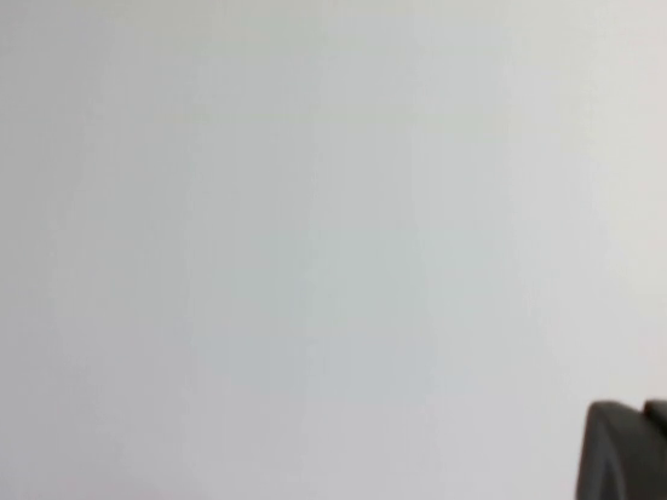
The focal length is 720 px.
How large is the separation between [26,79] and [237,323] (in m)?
0.269

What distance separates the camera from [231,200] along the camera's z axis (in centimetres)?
61.2

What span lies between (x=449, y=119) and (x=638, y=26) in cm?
17.3

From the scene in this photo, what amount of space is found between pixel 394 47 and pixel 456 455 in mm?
347

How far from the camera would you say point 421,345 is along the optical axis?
60.9cm

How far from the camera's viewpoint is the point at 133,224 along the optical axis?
2.011 feet

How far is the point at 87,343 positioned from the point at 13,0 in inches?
11.52

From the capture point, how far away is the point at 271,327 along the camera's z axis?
24.06 inches

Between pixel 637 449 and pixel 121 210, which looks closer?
pixel 637 449

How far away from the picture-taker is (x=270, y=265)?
61.1cm

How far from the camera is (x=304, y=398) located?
0.611m

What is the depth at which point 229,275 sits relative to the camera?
61.2cm

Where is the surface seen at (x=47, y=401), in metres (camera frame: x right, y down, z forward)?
(-0.239, 0.127, 0.613)

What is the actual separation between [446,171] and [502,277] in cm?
10.1

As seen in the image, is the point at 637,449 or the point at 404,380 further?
the point at 404,380

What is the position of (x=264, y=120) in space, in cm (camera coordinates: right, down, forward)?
(-5.8, -10.9, 61.2)

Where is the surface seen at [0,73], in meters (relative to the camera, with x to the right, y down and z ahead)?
(-0.279, -0.148, 0.619)

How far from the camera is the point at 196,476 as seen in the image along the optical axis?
24.08 inches

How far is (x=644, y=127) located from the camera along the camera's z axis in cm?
60.6

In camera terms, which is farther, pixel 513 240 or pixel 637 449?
pixel 513 240

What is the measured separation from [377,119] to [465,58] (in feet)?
0.292
